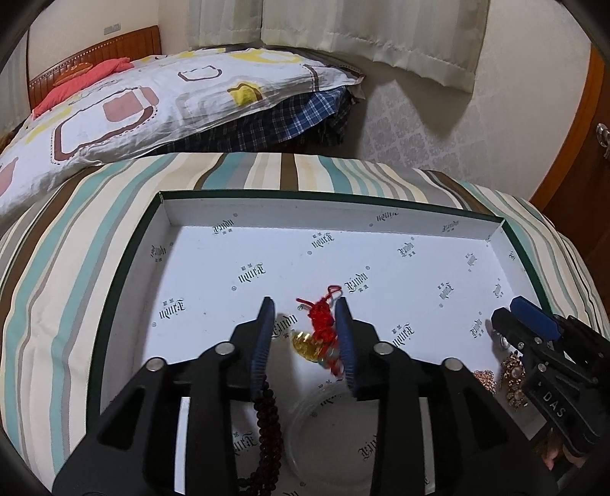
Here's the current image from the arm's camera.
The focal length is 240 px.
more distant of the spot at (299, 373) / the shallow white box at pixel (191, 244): shallow white box at pixel (191, 244)
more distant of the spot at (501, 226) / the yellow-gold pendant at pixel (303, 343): spot at (501, 226)
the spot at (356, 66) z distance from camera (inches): 25.5
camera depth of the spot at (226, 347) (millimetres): 78
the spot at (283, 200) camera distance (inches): 6.5
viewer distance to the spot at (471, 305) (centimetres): 15.5
